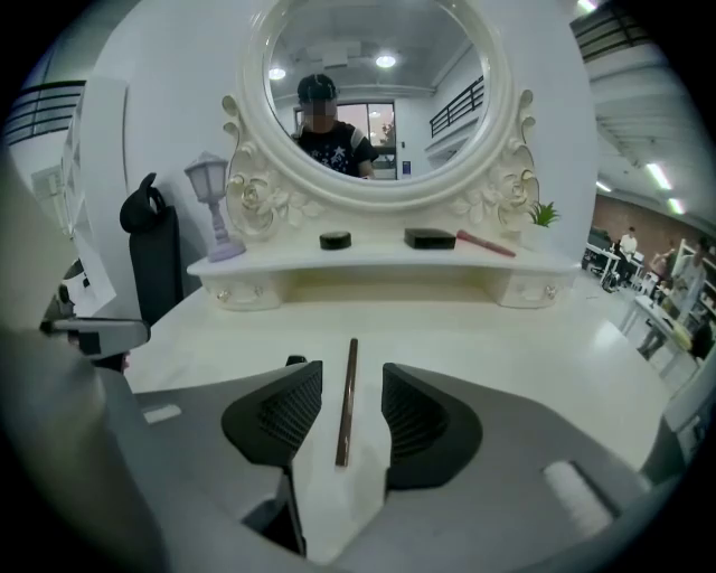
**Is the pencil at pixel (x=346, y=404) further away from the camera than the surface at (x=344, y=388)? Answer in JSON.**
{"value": false}

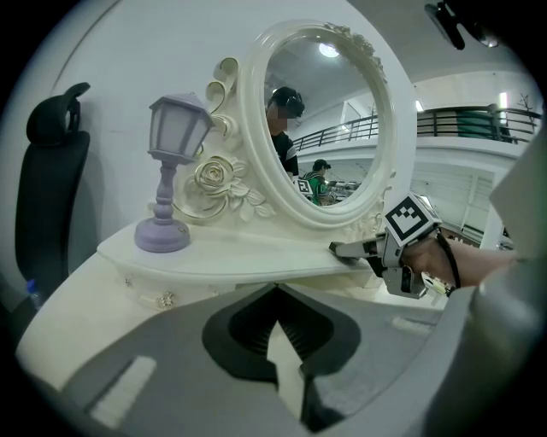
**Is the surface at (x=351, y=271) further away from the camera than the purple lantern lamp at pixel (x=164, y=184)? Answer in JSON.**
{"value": true}

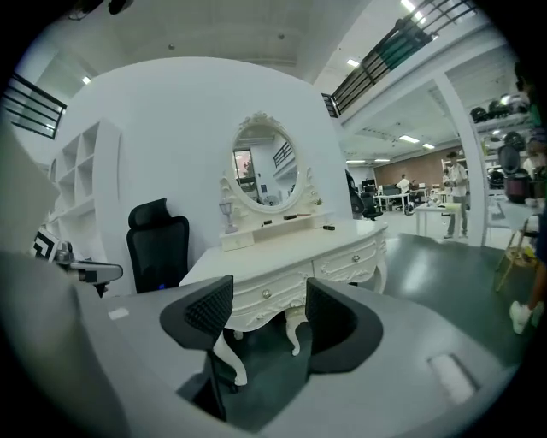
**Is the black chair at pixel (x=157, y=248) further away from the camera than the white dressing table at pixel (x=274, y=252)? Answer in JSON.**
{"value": true}

